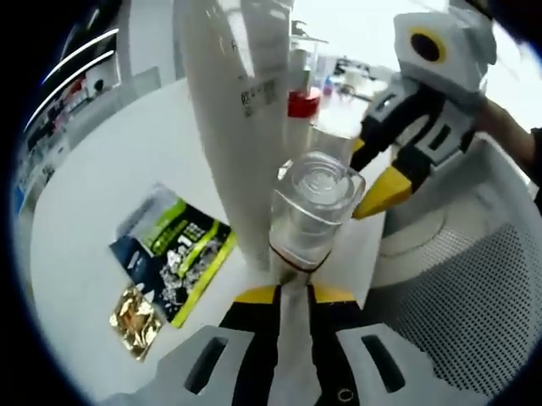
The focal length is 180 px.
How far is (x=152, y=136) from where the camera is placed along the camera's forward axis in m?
0.292

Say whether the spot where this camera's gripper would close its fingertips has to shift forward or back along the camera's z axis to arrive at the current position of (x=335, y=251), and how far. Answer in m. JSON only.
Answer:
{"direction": "forward", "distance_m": 0.050}

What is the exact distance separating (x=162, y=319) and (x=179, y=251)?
7.3cm

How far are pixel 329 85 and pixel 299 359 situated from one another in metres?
0.652

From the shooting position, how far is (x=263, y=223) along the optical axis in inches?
3.96

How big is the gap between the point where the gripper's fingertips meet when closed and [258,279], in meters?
0.039

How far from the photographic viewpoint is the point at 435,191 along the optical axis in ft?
0.519

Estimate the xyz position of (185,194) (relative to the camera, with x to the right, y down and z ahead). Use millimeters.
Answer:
(-131, -18, 202)

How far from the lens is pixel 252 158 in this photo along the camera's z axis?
0.209 feet

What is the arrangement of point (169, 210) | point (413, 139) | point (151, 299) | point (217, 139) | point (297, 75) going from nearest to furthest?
point (217, 139) < point (297, 75) < point (413, 139) < point (151, 299) < point (169, 210)

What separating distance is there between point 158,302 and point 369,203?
0.202 meters

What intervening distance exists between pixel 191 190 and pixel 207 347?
0.654 feet

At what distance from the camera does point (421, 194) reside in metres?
0.177

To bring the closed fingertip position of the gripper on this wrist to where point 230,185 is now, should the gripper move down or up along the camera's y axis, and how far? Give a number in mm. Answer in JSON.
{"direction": "up", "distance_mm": 60}

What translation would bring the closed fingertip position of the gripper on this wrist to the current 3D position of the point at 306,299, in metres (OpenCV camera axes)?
(0.018, 0.030, 0.019)

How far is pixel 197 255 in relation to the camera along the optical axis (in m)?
0.155

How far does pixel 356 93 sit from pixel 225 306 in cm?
76.1

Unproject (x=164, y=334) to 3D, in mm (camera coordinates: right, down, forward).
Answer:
(-113, 115, 104)

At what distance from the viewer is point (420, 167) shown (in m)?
0.092

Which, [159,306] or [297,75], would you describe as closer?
[297,75]

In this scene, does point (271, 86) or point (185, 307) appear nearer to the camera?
point (271, 86)

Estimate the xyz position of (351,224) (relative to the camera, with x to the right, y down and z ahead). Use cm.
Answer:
(7.2, 1.8, 19.6)

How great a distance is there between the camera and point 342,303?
8.0 centimetres

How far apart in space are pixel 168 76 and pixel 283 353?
3.078m

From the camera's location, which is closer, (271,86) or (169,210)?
(271,86)

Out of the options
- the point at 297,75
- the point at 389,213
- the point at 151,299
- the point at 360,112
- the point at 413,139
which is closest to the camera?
the point at 297,75

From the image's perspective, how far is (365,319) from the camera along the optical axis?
6.3 cm
